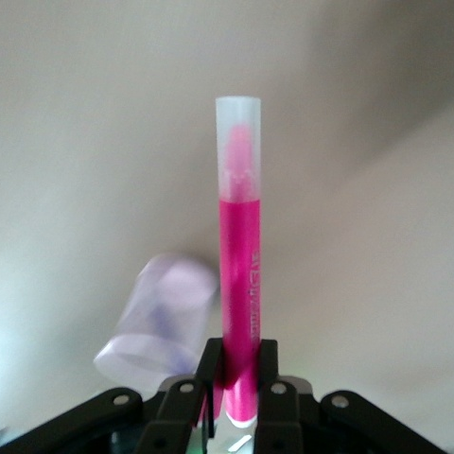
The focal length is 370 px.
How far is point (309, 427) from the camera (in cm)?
10.6
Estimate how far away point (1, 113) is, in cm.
27.8
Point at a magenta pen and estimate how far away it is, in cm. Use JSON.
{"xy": [237, 113], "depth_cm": 11.8}
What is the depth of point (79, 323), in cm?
52.0
